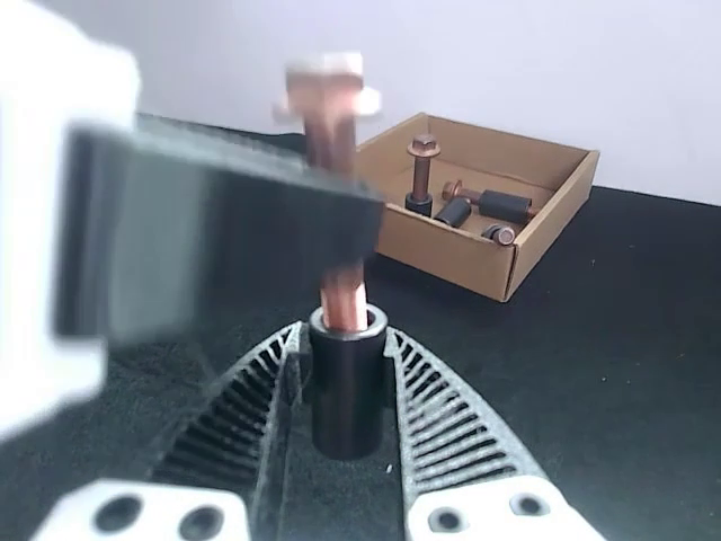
The sleeve at 344,418 sits 12.7 cm from the camera.
From the viewpoint of this photo, the spot at pixel 447,138 is 43.9 cm away.
The picture puts the spot at pixel 255,488 at a depth of 8.2 cm.
Of the spot at pixel 550,303 and the spot at pixel 469,402, the shallower in depth is the spot at pixel 469,402.
Along the camera's viewing axis, the spot at pixel 346,355 is 12.0 cm out.
From the sleeve at 344,418 to the spot at pixel 346,355 it is 1.8 cm.
